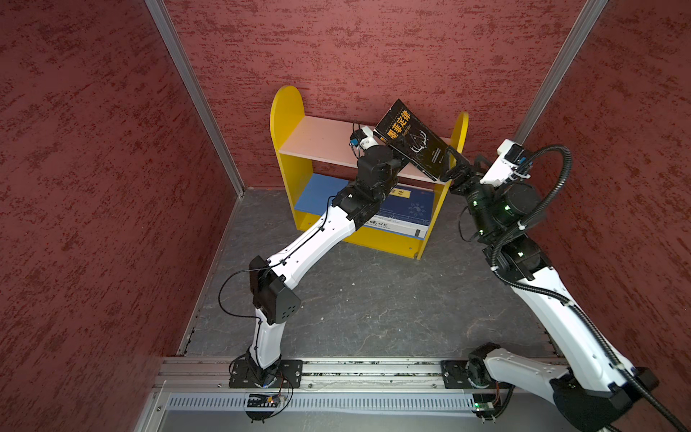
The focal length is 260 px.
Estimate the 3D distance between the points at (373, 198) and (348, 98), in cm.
53.0
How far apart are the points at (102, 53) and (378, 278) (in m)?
0.959
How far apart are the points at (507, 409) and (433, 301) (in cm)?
33.0
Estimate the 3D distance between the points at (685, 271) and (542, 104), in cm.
65.5
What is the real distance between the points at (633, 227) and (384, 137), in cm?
64.4
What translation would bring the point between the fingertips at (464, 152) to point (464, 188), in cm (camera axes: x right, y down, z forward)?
-2.4, 8.7, -5.2
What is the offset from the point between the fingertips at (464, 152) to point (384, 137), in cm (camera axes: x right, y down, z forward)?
-17.5, -5.5, 7.2
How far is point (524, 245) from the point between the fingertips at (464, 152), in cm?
24.0
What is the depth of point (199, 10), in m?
0.747
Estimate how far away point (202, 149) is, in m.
0.981
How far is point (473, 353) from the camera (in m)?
0.680
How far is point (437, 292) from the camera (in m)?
0.929
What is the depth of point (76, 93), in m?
0.528
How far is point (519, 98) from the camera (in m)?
0.949
